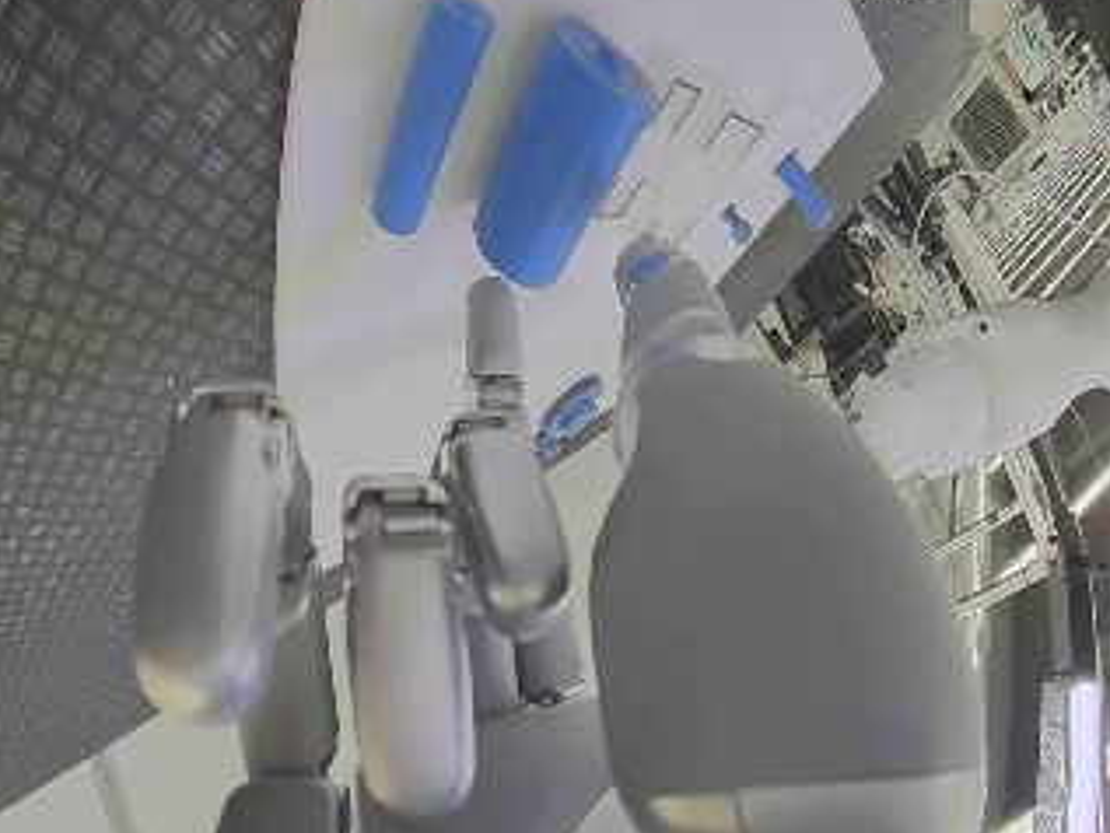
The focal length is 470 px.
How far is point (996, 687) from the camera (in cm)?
157.4
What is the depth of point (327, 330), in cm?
15.0
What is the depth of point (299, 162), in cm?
9.8
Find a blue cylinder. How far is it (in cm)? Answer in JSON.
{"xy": [586, 106], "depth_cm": 10.9}
